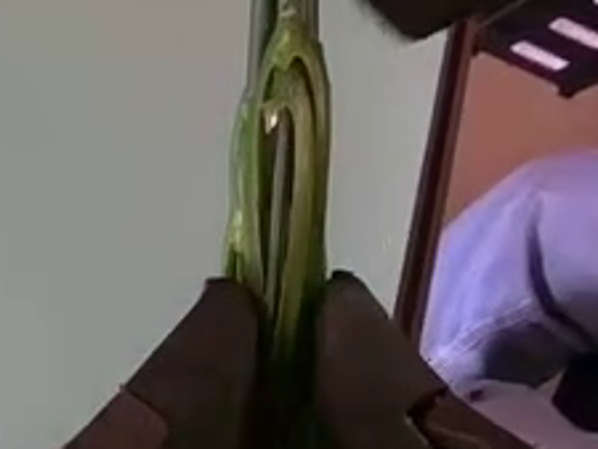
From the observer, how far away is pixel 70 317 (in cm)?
34.7

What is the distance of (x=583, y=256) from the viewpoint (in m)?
0.820

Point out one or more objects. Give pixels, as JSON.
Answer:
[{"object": "green stem", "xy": [272, 378]}]

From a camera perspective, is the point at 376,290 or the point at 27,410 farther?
the point at 376,290

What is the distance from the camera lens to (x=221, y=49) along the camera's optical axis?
1.316ft

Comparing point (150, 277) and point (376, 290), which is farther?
point (376, 290)

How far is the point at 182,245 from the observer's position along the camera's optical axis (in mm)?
374

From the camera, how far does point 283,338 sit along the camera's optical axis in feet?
0.304

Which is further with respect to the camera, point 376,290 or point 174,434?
point 376,290

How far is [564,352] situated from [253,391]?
81.7cm

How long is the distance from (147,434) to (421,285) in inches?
14.16

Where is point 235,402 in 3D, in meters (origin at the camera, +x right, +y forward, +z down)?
(-0.006, 0.073, 0.015)

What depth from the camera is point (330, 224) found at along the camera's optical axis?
41.0 cm

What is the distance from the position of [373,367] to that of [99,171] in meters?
0.299

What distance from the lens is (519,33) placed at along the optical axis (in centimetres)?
67.4

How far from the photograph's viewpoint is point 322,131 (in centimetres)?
10.5

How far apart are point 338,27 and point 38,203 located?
0.177 metres

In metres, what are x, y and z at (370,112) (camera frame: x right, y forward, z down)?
(0.034, 0.431, -0.056)
